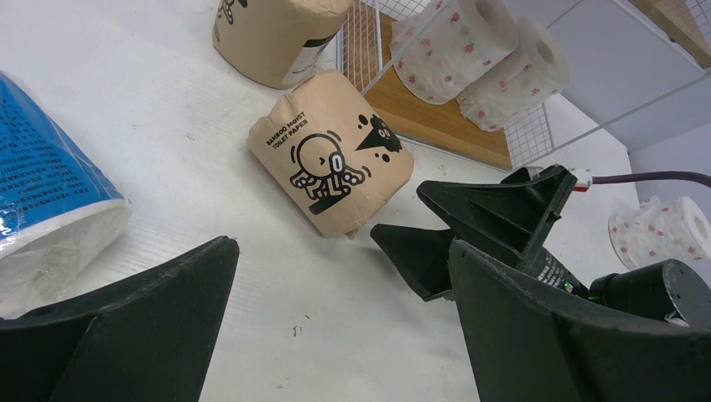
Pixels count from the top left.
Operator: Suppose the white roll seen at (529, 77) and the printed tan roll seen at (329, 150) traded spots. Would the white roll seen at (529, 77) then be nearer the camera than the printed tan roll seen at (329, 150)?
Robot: Yes.
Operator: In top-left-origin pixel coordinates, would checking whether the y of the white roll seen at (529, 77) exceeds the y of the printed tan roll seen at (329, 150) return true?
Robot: No.
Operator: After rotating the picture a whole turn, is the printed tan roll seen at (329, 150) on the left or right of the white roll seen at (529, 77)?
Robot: Left.
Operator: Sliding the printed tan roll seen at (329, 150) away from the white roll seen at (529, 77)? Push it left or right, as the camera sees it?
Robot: Left.
